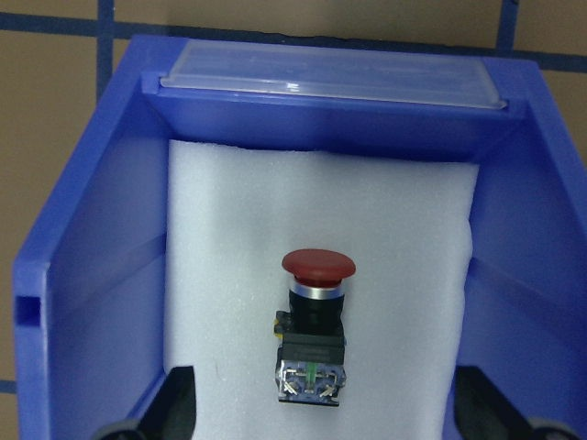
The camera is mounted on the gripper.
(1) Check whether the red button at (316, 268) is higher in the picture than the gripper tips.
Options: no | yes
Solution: yes
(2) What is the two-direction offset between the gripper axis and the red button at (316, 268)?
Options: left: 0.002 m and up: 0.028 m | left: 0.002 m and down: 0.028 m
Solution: left: 0.002 m and up: 0.028 m
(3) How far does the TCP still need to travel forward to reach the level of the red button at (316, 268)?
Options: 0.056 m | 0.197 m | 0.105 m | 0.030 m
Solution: 0.056 m
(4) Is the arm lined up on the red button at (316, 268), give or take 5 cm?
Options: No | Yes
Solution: Yes
